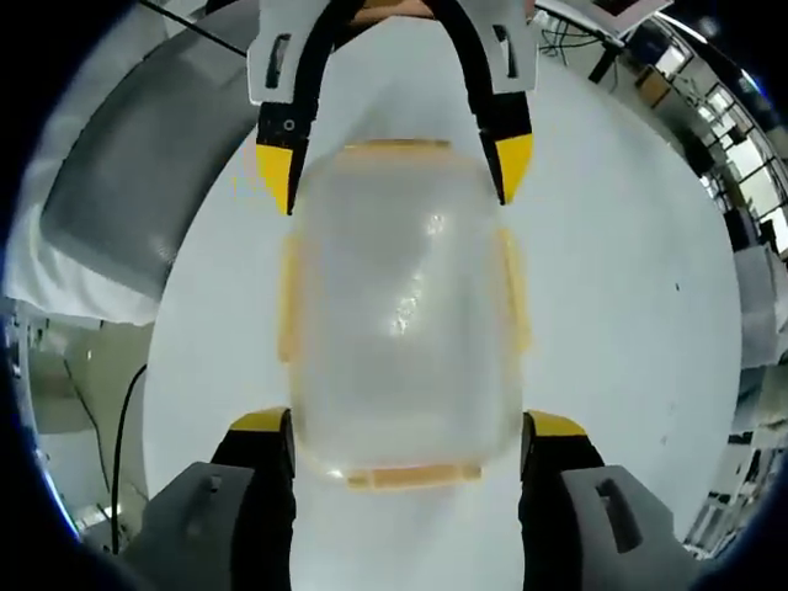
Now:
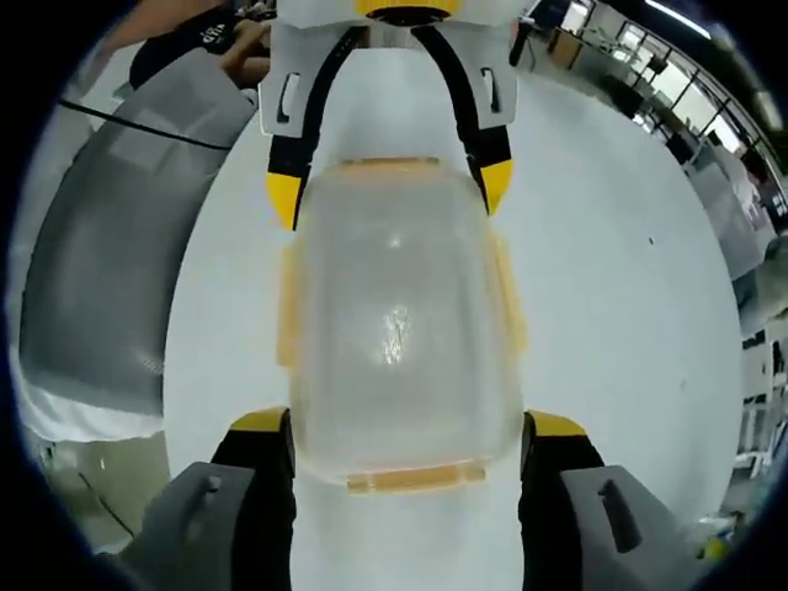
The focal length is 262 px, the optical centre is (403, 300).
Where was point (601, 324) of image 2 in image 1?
[603, 342]
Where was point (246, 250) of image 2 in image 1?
hidden
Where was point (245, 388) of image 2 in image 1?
[245, 289]
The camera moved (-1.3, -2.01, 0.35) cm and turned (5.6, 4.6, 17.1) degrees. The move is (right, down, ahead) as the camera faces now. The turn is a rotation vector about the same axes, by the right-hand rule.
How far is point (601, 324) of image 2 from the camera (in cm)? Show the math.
In image 1: (603, 342)
Lens distortion: too large to triangulate
Estimated depth ≈ 19.8 cm
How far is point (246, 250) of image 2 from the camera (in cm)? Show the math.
In image 1: hidden, so can't triangulate
Estimated depth ≈ 20.1 cm
